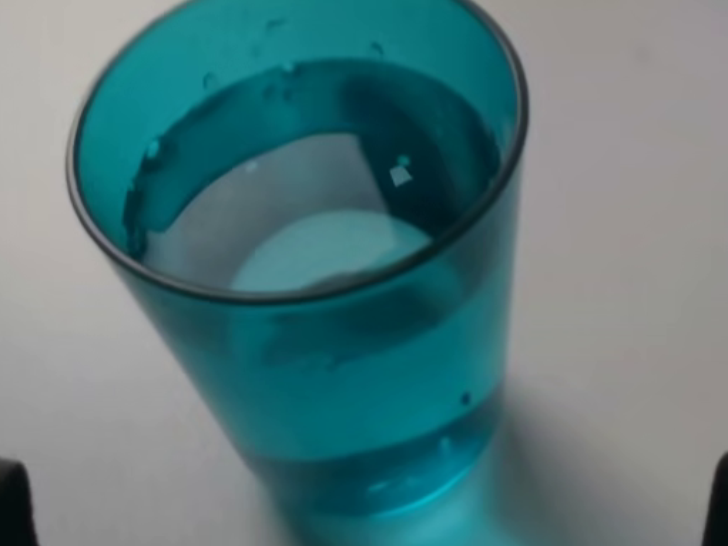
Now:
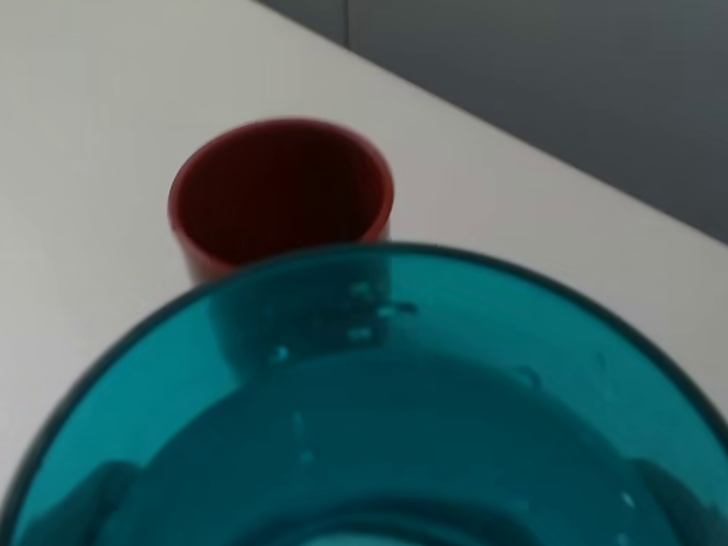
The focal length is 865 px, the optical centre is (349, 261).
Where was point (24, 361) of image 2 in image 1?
out of view
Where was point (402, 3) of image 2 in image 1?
out of view
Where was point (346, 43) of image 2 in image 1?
out of view
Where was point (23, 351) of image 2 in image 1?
out of view
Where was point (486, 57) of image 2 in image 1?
out of view
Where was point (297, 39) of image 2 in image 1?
out of view
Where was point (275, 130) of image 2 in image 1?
out of view
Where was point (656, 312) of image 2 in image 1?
out of view
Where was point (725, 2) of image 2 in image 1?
out of view
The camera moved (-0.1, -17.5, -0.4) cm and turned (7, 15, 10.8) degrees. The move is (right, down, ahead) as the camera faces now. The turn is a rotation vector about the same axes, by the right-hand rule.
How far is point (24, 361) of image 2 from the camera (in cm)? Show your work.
Match in image 1: out of view, so can't triangulate
Depth by eye: about 37.0 cm
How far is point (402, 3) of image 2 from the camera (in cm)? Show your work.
Match in image 1: out of view, so can't triangulate
Depth by eye: about 62.7 cm
